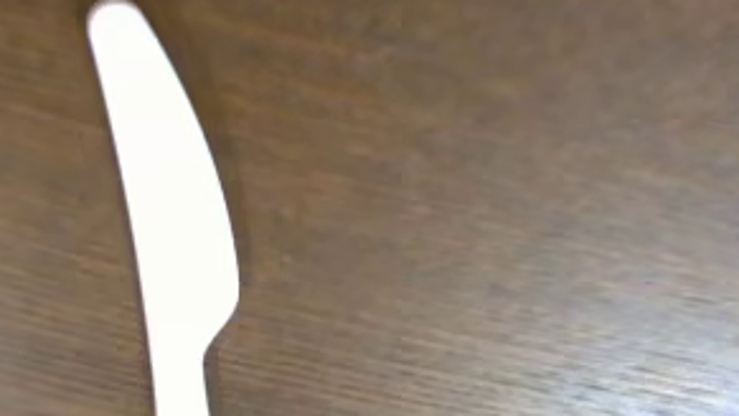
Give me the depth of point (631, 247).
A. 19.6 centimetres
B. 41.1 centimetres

A.

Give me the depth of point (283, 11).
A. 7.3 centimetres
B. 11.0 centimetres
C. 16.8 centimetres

C.

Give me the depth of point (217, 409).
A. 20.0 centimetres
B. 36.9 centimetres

A.

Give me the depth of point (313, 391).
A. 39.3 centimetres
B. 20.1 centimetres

B.

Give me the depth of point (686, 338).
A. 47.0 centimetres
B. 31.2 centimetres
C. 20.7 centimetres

C.

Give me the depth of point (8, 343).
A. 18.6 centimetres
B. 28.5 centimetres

A.

